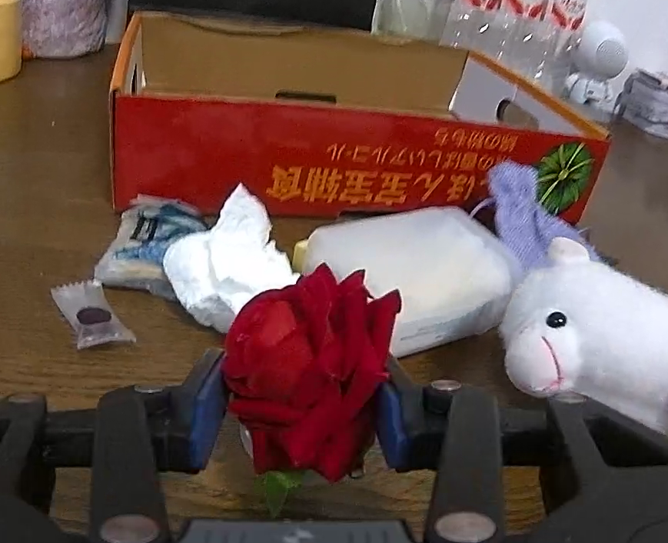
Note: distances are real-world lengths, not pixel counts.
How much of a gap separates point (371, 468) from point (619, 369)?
0.092m

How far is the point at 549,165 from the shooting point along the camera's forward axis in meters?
0.358

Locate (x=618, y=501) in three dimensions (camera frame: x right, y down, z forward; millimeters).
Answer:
(37, 30, 64)

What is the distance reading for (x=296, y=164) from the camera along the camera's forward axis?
31.0 cm

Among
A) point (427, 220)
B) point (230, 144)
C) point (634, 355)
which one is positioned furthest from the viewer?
point (230, 144)

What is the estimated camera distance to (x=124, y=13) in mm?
594

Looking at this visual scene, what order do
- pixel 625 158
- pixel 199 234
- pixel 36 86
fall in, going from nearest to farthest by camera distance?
pixel 199 234 < pixel 36 86 < pixel 625 158

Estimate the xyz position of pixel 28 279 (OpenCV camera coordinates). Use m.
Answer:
(-0.144, 0.006, 0.245)

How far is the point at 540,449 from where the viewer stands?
0.319ft

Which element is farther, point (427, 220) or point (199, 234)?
point (427, 220)

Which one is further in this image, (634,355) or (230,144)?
(230,144)

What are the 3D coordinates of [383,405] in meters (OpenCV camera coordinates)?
(0.011, 0.029, 0.121)

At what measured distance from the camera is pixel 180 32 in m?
0.451

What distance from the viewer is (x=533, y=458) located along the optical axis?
99mm

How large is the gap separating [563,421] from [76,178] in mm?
322

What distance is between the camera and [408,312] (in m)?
0.229

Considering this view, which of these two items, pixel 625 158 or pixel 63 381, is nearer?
pixel 63 381

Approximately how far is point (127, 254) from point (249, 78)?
0.294 metres

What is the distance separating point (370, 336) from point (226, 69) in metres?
0.411

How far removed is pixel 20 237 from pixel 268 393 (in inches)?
8.29

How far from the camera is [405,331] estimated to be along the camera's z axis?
22.9cm

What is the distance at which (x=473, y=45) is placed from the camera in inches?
25.51

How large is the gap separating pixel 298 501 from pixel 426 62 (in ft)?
1.499
